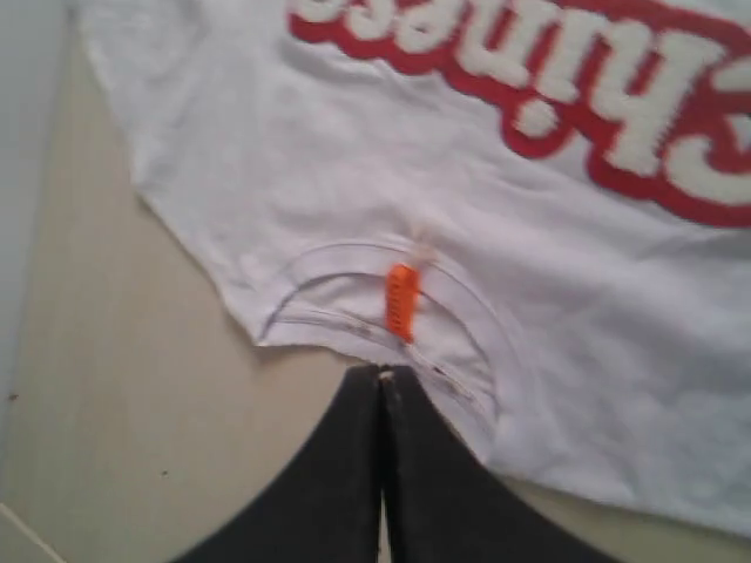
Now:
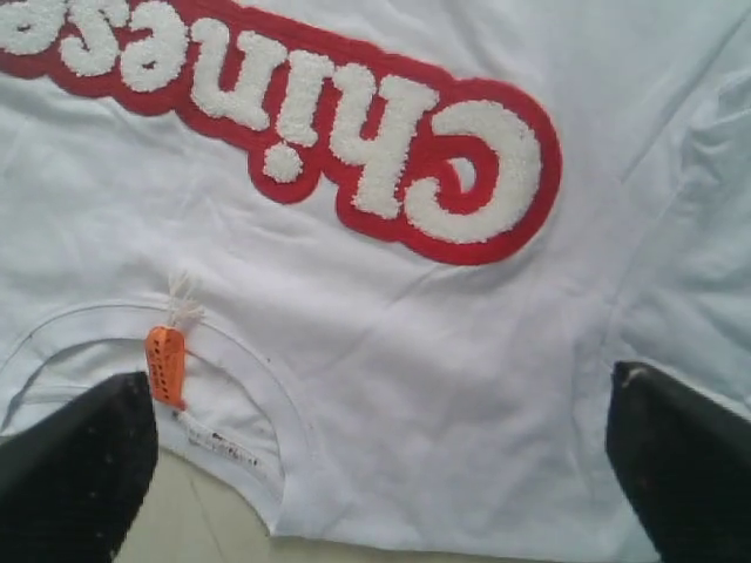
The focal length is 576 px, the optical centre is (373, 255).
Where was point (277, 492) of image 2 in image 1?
[491, 431]
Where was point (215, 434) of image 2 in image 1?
[436, 368]
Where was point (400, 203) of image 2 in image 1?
[660, 161]
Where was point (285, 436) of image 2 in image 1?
[504, 380]
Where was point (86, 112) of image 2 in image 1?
[359, 72]
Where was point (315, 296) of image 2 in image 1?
[551, 249]
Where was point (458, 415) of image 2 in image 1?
[696, 384]
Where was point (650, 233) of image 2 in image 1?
out of view
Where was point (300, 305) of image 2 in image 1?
[535, 257]
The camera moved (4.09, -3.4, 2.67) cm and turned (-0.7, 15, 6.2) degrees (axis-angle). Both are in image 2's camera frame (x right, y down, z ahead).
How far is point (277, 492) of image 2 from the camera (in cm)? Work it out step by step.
In image 1: (491, 431)
Lens distortion: small
Without the rotation = (491, 431) rotated by (0.7, -15, -6.2) degrees = (356, 414)
Parallax in x = 356 - 277 = 79 px
Pixels from centre = 356 - 373 = -17 px
Depth = (focal length · move right - pixels from centre · move ahead) / parallax = (576 · 4.09 - (-17) · 2.67) / 79 = (2355.84 - (-45.39)) / 79 = 2401.23 / 79 = 30.4 cm
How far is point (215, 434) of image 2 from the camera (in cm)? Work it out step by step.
In image 1: (436, 368)
Lens distortion: small
Without the rotation = (436, 368) rotated by (0.7, -15, -6.2) degrees = (296, 362)
Parallax in x = 296 - 215 = 81 px
Pixels from centre = 296 - 373 = -77 px
Depth = (focal length · move right - pixels from centre · move ahead) / parallax = (576 · 4.09 - (-77) · 2.67) / 81 = (2355.84 - (-205.59)) / 81 = 2561.43 / 81 = 31.6 cm
